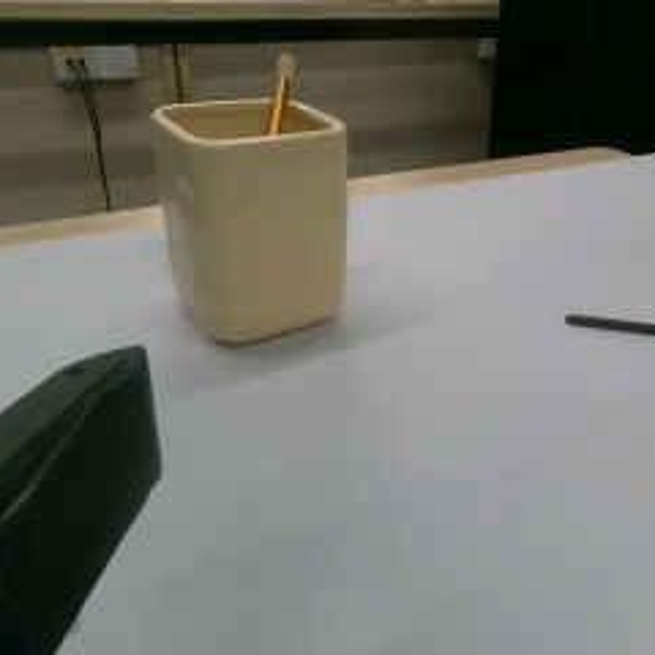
Tell me the actual length of the cup.

13.7 cm

I'm about to grab the cup. How wide is it?

9.3 cm

